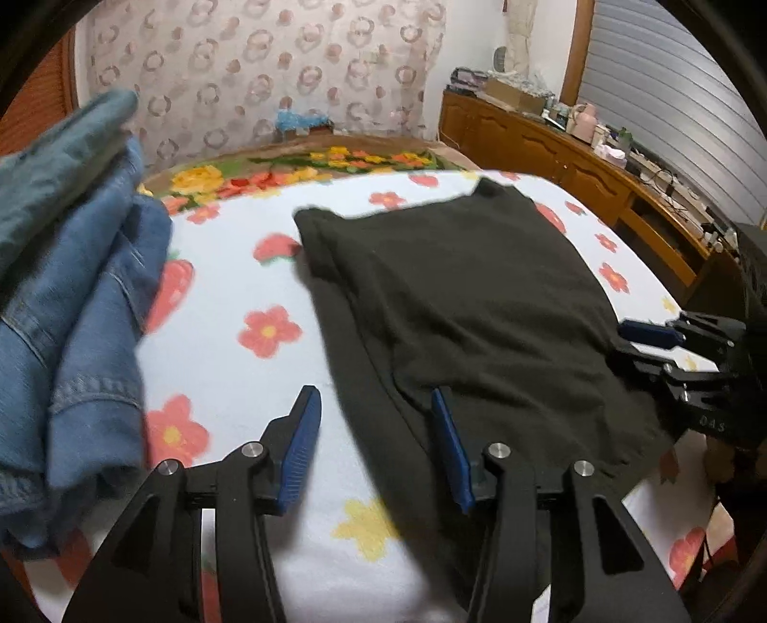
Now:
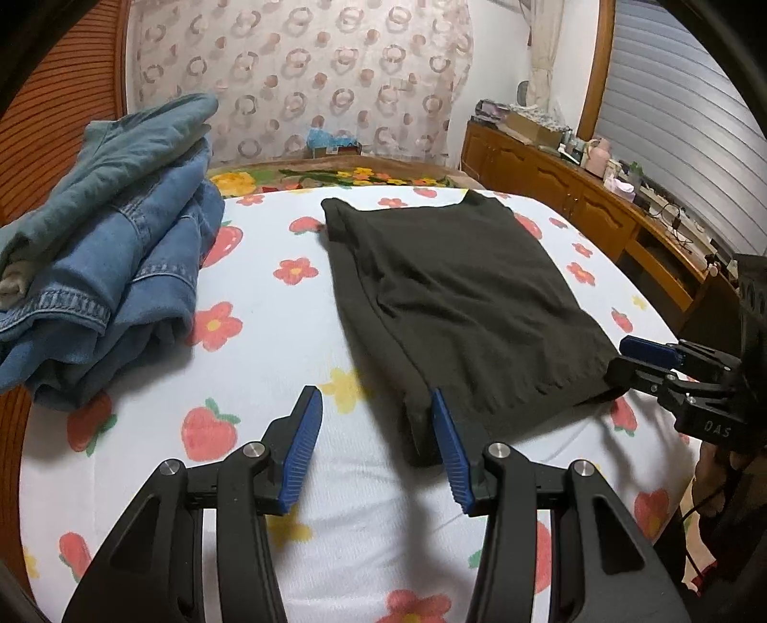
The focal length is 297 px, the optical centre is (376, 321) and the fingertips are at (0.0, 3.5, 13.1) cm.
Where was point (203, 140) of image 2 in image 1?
[124, 153]
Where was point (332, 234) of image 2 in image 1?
[315, 267]
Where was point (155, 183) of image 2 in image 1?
[49, 248]
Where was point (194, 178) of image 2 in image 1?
[108, 215]
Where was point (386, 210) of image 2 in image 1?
[384, 214]
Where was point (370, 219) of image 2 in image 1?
[364, 233]
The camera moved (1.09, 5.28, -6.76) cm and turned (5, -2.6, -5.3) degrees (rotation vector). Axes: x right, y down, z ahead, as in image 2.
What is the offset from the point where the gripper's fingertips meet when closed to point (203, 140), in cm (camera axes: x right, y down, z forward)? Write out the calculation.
Same point in image 1: (124, 153)
Lens distortion: too large to triangulate
Estimated depth ≈ 19.7 cm
Right of the camera ≈ -15.7 cm
Down from the camera ≈ -16.5 cm
Offset = (right, down, depth) − fingertips = (-15.7, -16.5, 19.7) − (0.0, 3.5, 13.1) = (-15.7, -20.0, 6.6) cm
Would closing now pinch that exact spot? no
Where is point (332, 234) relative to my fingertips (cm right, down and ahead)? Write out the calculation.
Same point in image 1: (315, 267)
Lens distortion: small
Corrected for the turn = (315, 267) rotated by (-5, 2.6, 5.3) degrees = (334, 289)
Parallax in y = 289 − 234 = 55 px
Pixels from centre = 289 − 321 = -32 px
Depth = (focal length × move down − pixels from centre × move ahead) ÷ parallax = (297 × 5.28 − (-32) × (-6.76)) ÷ 55 = (1568.16 − 216.32) ÷ 55 = 1351.84 ÷ 55 = 24.6 cm
Right of the camera ≈ -3.7 cm
Down from the camera ≈ -7.5 cm
Offset = (right, down, depth) − fingertips = (-3.7, -7.5, 24.6) − (0.0, 3.5, 13.1) = (-3.7, -11.0, 11.5) cm
Would closing now pinch that exact spot? no
